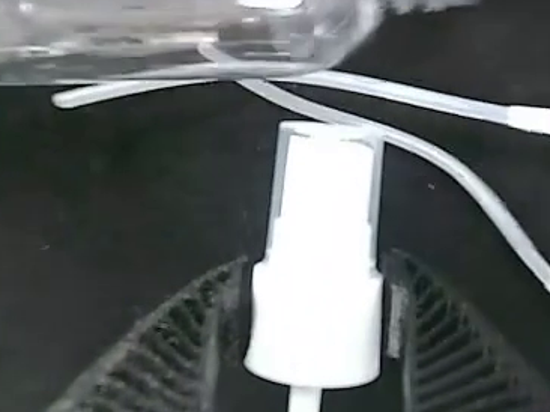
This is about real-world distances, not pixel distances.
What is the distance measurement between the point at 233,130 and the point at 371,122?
30 mm

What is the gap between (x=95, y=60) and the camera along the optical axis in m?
0.127

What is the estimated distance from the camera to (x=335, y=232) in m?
0.125

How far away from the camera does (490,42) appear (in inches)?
5.38

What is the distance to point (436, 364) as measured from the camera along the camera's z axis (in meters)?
0.105

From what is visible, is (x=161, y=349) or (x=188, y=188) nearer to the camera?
(x=161, y=349)

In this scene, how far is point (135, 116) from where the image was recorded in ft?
0.501

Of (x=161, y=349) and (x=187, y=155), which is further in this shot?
(x=187, y=155)

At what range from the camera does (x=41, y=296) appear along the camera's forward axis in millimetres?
166

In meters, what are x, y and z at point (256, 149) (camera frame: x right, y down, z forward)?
(-0.004, -0.012, 0.150)

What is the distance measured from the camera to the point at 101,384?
0.333 feet

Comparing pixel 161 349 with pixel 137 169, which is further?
pixel 137 169

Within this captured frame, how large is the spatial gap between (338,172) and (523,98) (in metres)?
0.045

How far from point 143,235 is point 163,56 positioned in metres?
0.048

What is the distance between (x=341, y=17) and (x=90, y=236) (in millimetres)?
79

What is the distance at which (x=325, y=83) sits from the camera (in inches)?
5.64

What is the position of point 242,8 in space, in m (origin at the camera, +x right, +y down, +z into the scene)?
(-0.006, -0.034, 0.118)

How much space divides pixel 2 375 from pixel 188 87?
0.085 meters

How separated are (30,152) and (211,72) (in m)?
0.053

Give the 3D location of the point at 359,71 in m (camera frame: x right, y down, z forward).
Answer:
(0.018, -0.029, 0.143)

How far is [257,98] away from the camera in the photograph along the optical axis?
14.7cm
